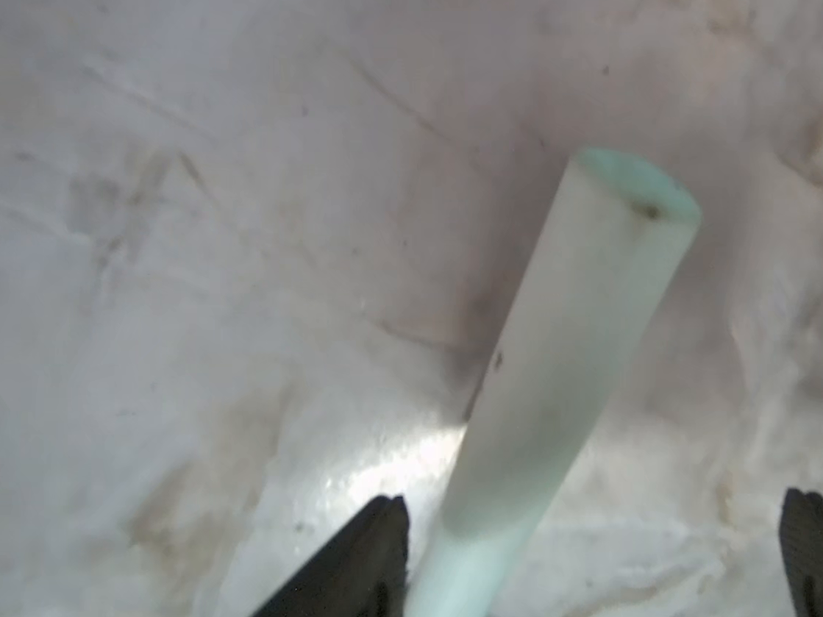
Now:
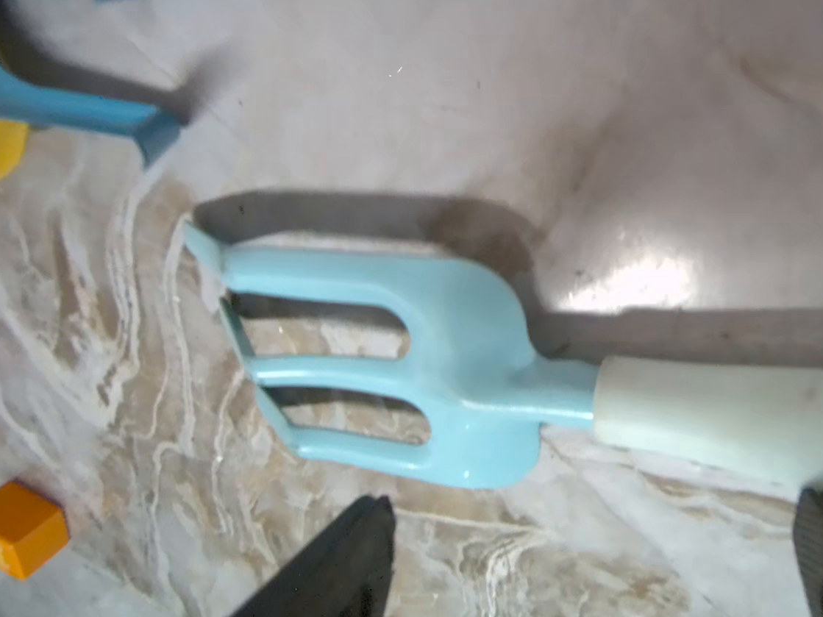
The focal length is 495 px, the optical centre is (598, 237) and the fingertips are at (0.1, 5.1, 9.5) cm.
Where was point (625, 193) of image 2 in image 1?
[318, 446]
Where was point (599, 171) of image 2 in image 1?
[288, 434]
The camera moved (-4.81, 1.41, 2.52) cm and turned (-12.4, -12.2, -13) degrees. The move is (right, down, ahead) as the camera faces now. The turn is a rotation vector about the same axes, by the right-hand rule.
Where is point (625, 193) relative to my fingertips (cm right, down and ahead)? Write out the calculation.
Match in image 1: (318, 446)
Lens distortion: small
Corrected for the turn = (318, 446) rotated by (12.4, 12.2, 13) degrees = (431, 270)
Disparity in x = 431 - 625 = -194 px
Pixels from centre = 431 - 598 = -167 px
Depth = (focal length * move right - pixels from centre * move ahead) / disparity = (495 * (-4.81) - (-167) * 2.52) / (-194) = (-2380.95 - (-420.84)) / (-194) = -1960.11 / (-194) = 10.1 cm
Right of the camera = (x - centre x) * depth / focal length = (625 - 598) * 10.1 / 495 = 0.6 cm
Down from the camera = (y - centre y) * depth / focal length = (193 - 237) * 10.1 / 495 = -0.9 cm
From the fingertips = (right, down, depth) - fingertips = (0.6, -0.9, 10.1) - (0.1, 5.1, 9.5) = (0.5, -6.0, 0.6) cm
Is that point where the fingertips would close? no
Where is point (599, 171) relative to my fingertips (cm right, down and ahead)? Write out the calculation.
Match in image 1: (288, 434)
Lens distortion: small
Corrected for the turn = (288, 434) rotated by (12.4, 12.2, 13) degrees = (409, 253)
Disparity in x = 409 - 599 = -190 px
Pixels from centre = 409 - 598 = -189 px
Depth = (focal length * move right - pixels from centre * move ahead) / disparity = (495 * (-4.81) - (-189) * 2.52) / (-190) = (-2380.95 - (-476.28)) / (-190) = -1904.67 / (-190) = 10.0 cm
Right of the camera = (x - centre x) * depth / focal length = (599 - 598) * 10.0 / 495 = 0.0 cm
Down from the camera = (y - centre y) * depth / focal length = (171 - 237) * 10.0 / 495 = -1.3 cm
From the fingertips = (right, down, depth) - fingertips = (0.0, -1.3, 10.0) - (0.1, 5.1, 9.5) = (-0.1, -6.4, 0.5) cm
Is that point where the fingertips would close? no
